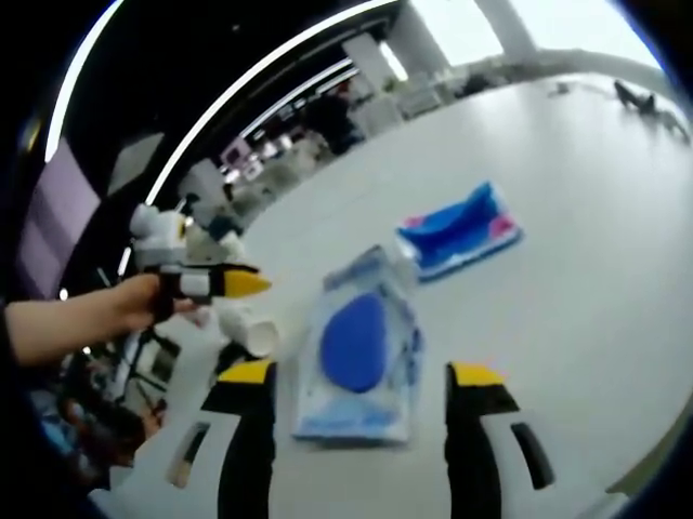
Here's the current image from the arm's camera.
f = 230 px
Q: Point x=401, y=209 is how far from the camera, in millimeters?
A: 376 mm
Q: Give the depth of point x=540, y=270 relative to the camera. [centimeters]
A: 16.6 cm
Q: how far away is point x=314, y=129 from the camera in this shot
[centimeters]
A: 234.1 cm
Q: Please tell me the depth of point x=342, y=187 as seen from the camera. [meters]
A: 0.640 m
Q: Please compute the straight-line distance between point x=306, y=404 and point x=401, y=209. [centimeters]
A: 32.0 cm
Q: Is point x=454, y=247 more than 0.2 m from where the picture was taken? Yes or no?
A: yes
